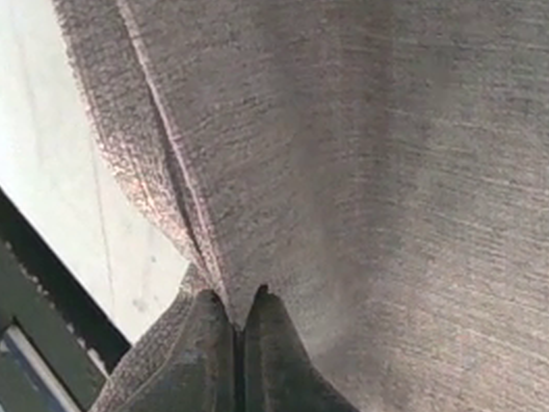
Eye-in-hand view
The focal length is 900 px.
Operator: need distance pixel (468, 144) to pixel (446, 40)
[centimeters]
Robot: 2.0 centimeters
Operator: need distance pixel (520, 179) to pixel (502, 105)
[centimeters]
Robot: 1.4 centimeters
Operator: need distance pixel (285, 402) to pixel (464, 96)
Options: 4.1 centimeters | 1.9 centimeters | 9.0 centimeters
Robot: 9.0 centimeters
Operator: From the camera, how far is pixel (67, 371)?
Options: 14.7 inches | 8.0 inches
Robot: 14.7 inches
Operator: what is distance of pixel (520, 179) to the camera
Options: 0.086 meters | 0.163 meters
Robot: 0.163 meters
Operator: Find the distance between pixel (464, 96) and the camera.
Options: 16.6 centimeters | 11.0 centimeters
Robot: 16.6 centimeters
